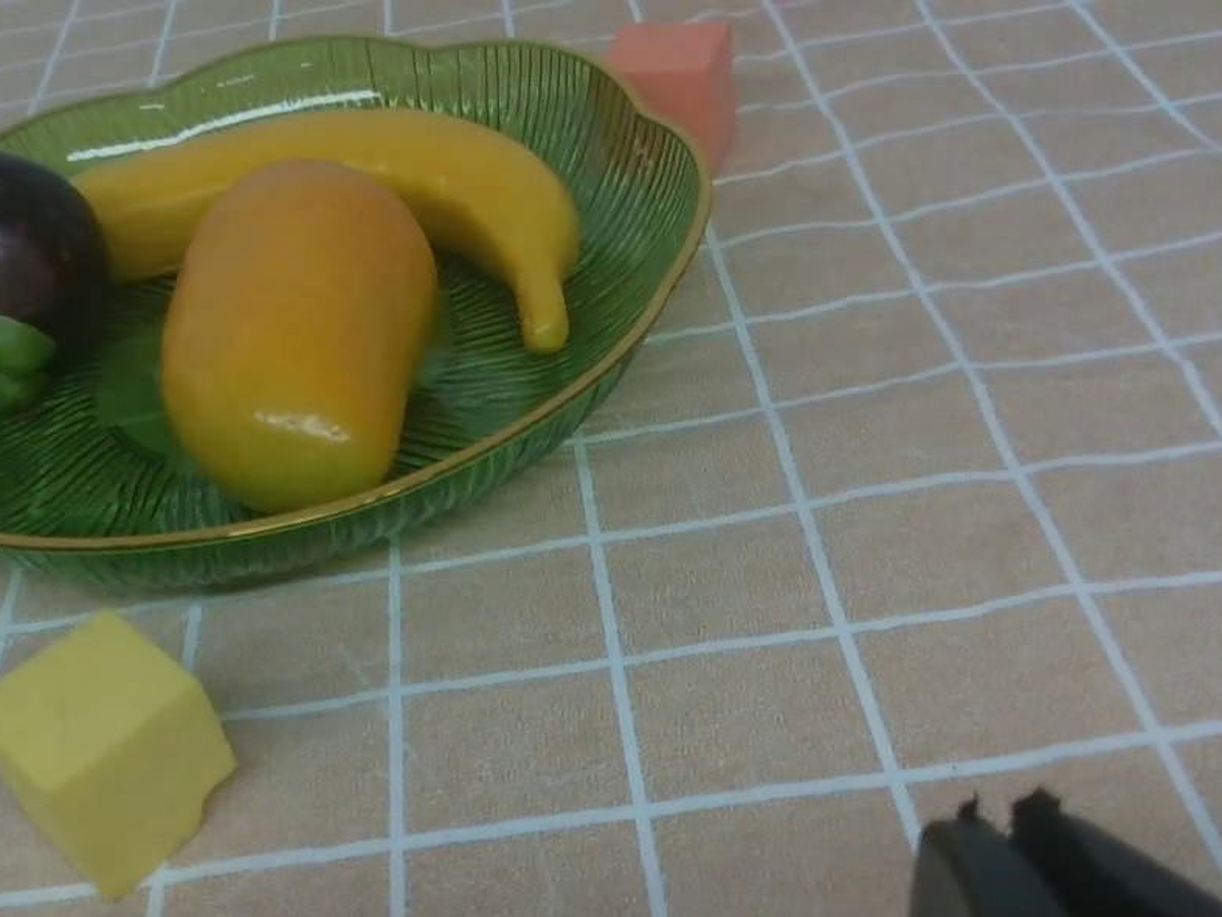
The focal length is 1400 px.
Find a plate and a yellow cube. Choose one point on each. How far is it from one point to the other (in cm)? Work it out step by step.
Plate: at (62, 491), depth: about 37.5 cm
Yellow cube: at (96, 726), depth: about 26.2 cm
Offset across the image: about 6.4 cm
Depth offset = 37.5 - 26.2 = 11.3 cm
Distance = sqrt(offset across the image^2 + depth offset^2) = sqrt(6.4^2 + 11.3^2) = 13.0 cm
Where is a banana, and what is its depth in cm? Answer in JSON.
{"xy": [476, 183], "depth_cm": 38.6}
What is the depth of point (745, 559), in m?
0.315
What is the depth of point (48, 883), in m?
0.282
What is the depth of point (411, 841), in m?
0.274
